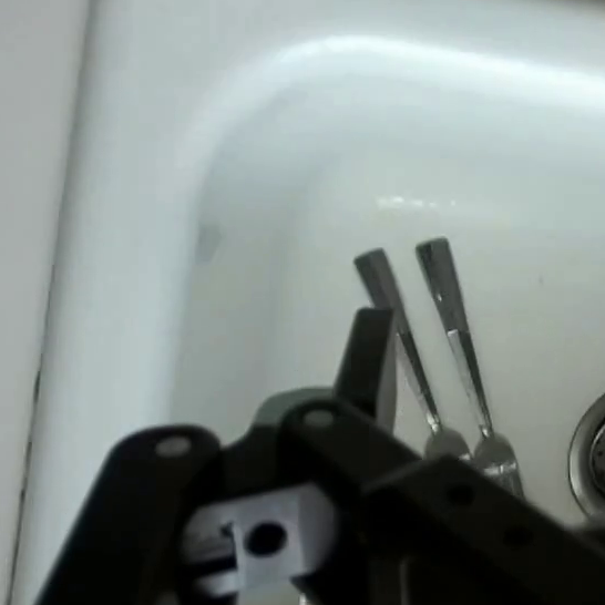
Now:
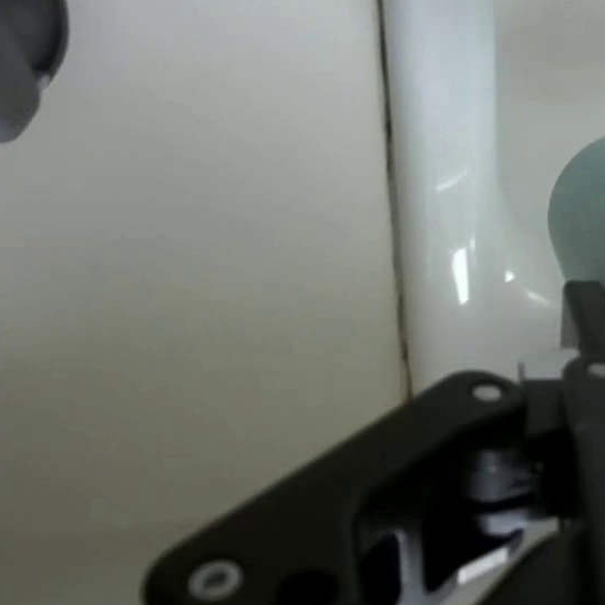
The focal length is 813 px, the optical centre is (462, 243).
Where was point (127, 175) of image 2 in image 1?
out of view
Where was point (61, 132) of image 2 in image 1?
out of view
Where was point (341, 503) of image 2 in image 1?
on the gripper
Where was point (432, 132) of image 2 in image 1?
out of view
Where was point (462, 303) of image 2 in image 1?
out of view
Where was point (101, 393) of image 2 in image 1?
out of view
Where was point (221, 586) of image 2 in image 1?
on the gripper
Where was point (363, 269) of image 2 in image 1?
out of view
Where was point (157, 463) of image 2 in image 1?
out of view
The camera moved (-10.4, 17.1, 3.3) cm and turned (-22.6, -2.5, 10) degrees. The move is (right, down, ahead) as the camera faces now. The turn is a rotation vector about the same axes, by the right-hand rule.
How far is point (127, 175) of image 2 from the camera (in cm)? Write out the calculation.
Same point in image 1: out of view, so can't triangulate
Depth: about 34.1 cm
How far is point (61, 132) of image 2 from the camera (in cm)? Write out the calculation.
Same point in image 1: out of view, so can't triangulate
Depth: about 33.0 cm
